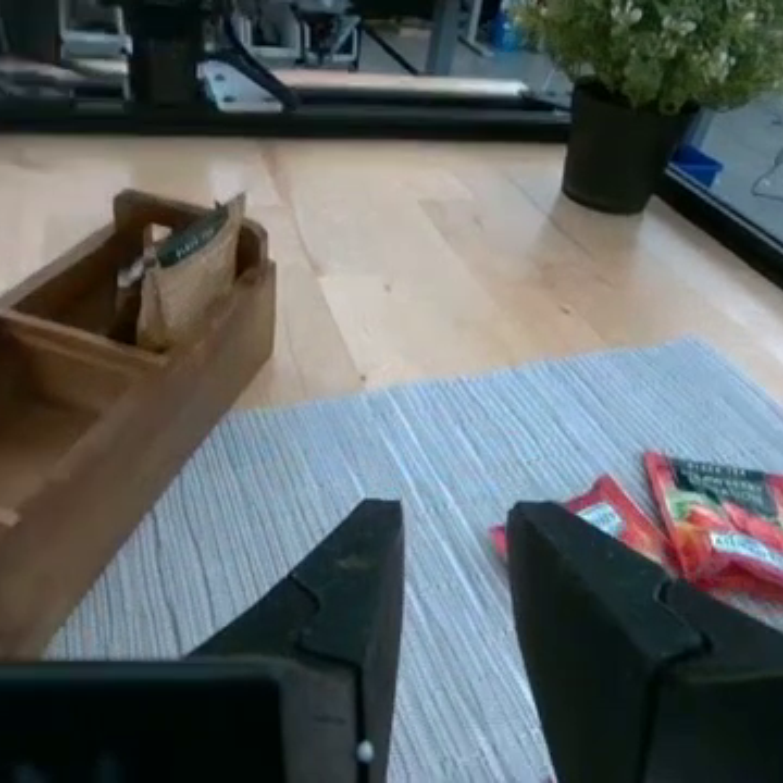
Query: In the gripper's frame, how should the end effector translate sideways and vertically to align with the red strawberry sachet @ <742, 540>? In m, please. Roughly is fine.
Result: 0.12 m to the right / 0.09 m down
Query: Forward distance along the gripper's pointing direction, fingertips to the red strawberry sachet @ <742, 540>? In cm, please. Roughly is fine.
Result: ~13 cm
